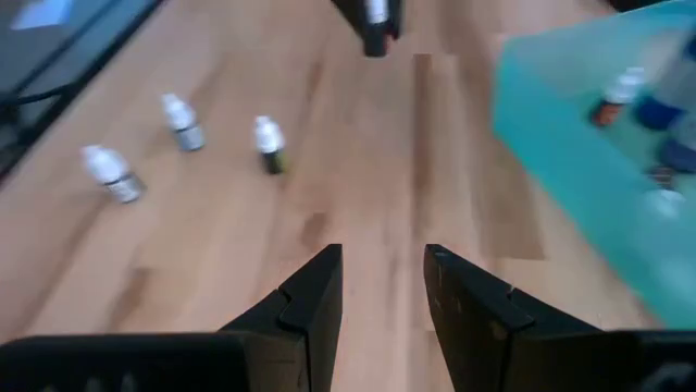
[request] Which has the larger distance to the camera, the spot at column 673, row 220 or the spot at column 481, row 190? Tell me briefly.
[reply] The spot at column 481, row 190, I'd say.
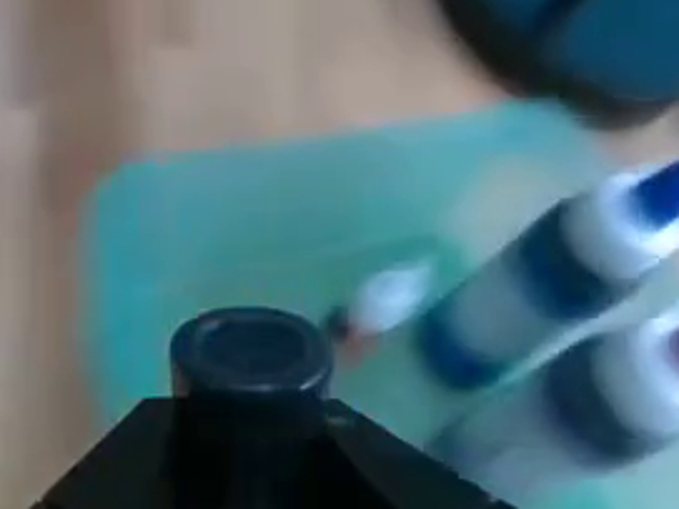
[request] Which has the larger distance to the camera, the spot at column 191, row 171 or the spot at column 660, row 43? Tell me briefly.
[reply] The spot at column 660, row 43, I'd say.
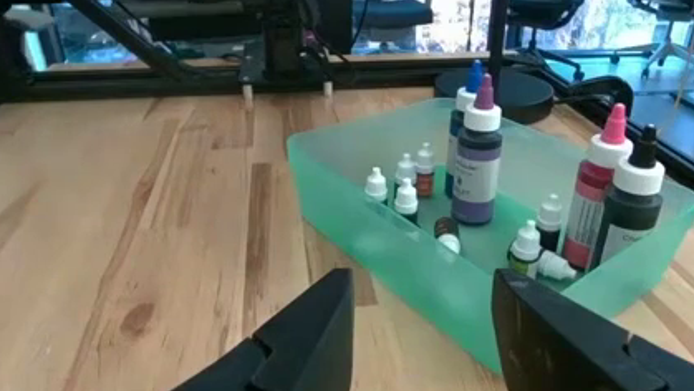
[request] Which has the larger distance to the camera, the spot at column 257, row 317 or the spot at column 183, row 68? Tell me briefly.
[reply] The spot at column 183, row 68, I'd say.
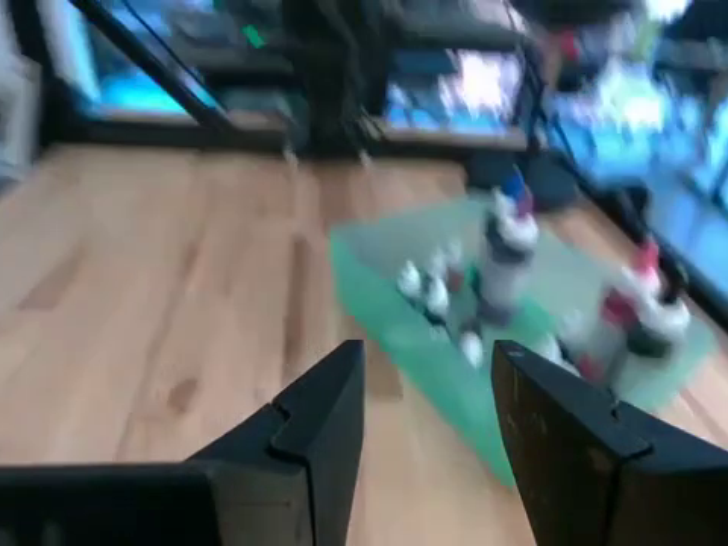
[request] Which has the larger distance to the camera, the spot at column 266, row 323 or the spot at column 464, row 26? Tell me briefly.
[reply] The spot at column 464, row 26, I'd say.
